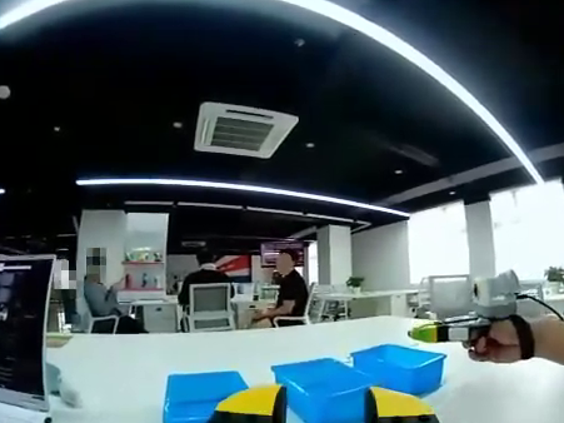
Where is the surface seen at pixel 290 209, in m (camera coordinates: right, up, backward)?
(0.167, 0.035, -5.082)

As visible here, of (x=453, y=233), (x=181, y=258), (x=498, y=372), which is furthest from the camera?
(x=181, y=258)

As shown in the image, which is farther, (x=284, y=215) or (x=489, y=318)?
(x=284, y=215)

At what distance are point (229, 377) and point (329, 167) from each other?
359.4 centimetres

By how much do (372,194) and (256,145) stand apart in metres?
2.615

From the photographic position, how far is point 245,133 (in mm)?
2686

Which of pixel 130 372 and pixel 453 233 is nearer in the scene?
pixel 130 372

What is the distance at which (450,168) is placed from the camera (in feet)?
11.294

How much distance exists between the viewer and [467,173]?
3418mm

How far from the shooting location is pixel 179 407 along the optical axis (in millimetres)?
307

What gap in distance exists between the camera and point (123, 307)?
228.6 cm

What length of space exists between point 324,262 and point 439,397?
4.708m

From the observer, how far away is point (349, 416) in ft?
0.851

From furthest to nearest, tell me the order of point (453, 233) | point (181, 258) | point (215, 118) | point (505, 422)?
point (181, 258)
point (453, 233)
point (215, 118)
point (505, 422)

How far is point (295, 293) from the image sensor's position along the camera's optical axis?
2429 mm

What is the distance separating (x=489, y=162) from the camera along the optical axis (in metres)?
3.053

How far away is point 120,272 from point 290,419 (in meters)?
4.065

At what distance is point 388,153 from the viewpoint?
3317 millimetres

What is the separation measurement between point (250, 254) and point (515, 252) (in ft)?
15.983

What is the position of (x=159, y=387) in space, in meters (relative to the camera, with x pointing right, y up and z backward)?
(-0.253, -0.316, -0.386)

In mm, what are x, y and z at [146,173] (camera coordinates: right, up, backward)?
(-2008, 655, -3558)

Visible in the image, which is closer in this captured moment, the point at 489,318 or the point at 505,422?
the point at 505,422

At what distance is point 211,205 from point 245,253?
1161 mm
